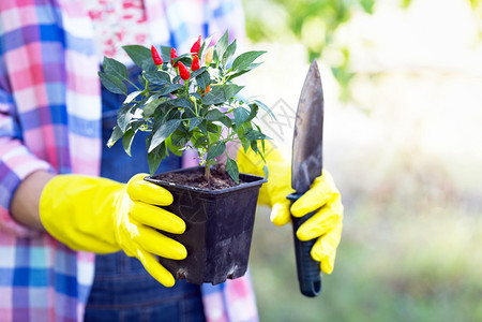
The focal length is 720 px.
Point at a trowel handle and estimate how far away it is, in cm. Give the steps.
Location: (305, 258)
Endpoints: (294, 193), (312, 296)
Span in the image = √((312 − 294)² + (296 − 193)²) = 105 px
Actual span ≈ 13.5 cm
Distance from the camera = focal length × actual span / span in the image = 720 × 13.5 / 105 = 92.6 cm
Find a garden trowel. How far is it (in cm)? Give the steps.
Location: (307, 172)
Endpoints: (303, 294), (314, 60)
Span in the image = √((314 − 303)² + (294 − 60)²) = 234 px
Actual span ≈ 29.2 cm
Distance from the camera = focal length × actual span / span in the image = 720 × 29.2 / 234 = 89.8 cm
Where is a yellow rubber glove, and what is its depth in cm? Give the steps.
Location: (114, 219)
Endpoints: (42, 194), (186, 251)
Span in the image = √((186 − 42)² + (251 − 194)²) = 155 px
Actual span ≈ 20.2 cm
Distance from the camera = focal length × actual span / span in the image = 720 × 20.2 / 155 = 93.8 cm
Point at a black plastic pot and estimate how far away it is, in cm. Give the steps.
Location: (213, 229)
Endpoints: (200, 283), (240, 174)
Span in the image = √((240 − 200)² + (283 − 174)²) = 116 px
Actual span ≈ 12.9 cm
Distance from the camera = focal length × actual span / span in the image = 720 × 12.9 / 116 = 80.1 cm
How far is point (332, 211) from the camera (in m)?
0.94
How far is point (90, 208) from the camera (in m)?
0.95
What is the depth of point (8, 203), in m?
1.00
